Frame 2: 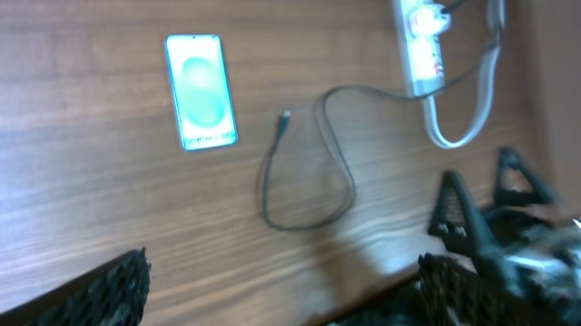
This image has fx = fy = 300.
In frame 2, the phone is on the left.
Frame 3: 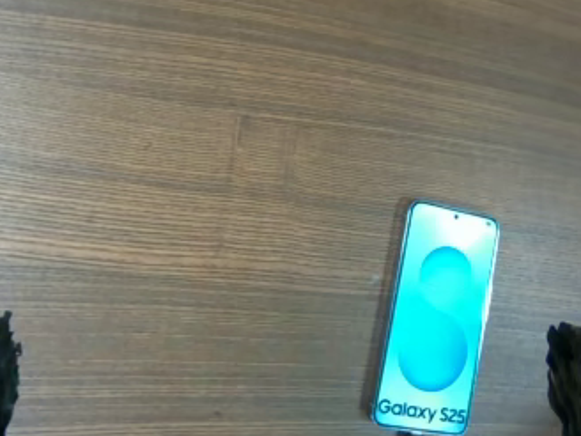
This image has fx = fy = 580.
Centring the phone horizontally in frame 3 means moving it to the left.
